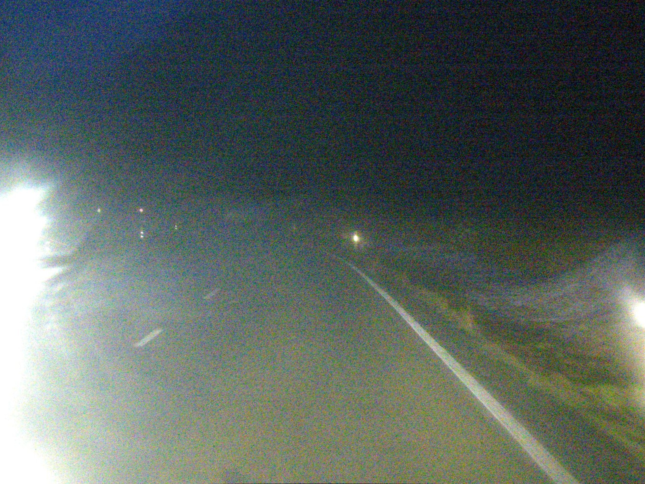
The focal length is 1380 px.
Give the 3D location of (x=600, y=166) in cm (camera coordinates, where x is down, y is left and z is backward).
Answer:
(-199, -742, -3696)

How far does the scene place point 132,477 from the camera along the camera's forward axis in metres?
8.36

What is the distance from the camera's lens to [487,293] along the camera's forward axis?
2766cm

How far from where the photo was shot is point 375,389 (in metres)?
12.6

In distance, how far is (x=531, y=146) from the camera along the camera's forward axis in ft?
149

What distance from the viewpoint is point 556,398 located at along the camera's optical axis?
1103cm

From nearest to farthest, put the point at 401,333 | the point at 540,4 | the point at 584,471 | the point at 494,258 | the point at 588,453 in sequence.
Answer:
1. the point at 584,471
2. the point at 588,453
3. the point at 401,333
4. the point at 540,4
5. the point at 494,258

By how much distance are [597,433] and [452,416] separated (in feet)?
4.58

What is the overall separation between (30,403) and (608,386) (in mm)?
4978

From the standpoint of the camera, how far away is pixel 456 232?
60715mm

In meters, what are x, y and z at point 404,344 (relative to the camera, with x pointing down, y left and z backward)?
(1.27, -1.03, -17.25)

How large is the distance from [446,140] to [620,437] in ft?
185

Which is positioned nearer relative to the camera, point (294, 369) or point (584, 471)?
point (584, 471)

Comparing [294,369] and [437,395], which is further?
[294,369]

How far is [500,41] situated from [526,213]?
674 cm

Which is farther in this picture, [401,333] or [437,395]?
[401,333]

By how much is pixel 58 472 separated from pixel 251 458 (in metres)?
1.27

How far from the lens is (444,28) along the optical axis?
3899cm

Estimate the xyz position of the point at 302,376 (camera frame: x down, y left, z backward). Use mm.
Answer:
(1353, 198, -13937)

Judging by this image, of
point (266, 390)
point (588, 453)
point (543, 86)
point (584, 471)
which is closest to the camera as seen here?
point (584, 471)

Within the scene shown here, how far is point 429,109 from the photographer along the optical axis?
64910 mm

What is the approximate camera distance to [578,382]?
40.0 feet

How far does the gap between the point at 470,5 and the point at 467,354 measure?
25820 mm
